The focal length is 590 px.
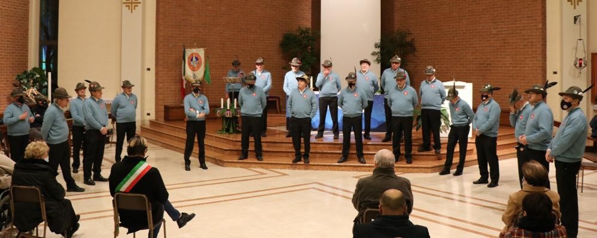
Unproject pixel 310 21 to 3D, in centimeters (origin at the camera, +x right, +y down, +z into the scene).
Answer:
(39, -313, 1905)

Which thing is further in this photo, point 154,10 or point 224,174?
point 154,10

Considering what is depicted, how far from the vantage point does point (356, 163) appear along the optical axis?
10.8 m

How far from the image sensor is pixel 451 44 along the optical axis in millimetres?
16516

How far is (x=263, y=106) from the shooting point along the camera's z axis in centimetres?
1095

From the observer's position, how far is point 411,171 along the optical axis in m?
10.6

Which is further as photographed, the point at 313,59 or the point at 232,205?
the point at 313,59

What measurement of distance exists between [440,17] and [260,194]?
1009cm

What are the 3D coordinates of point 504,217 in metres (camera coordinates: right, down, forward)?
(1.61, 0.77, 4.62)

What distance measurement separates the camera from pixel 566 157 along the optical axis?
6184 mm

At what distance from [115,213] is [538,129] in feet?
16.1

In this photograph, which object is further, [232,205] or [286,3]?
[286,3]

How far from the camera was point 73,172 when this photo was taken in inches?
416

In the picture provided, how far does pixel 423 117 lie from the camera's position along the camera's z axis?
35.6 feet

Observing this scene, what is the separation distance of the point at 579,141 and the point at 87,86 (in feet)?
44.5

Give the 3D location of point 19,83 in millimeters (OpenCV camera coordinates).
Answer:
(-7077, -910, 15039)

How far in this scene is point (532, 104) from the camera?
288 inches

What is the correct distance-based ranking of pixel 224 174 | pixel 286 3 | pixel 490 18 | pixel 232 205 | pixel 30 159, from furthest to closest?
pixel 286 3
pixel 490 18
pixel 224 174
pixel 232 205
pixel 30 159

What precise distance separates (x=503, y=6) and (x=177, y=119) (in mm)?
9307

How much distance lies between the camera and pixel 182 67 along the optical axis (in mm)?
16625

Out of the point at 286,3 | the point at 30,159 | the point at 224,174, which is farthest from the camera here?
the point at 286,3

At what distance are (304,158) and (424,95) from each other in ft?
8.11

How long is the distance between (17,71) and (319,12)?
8.98 metres
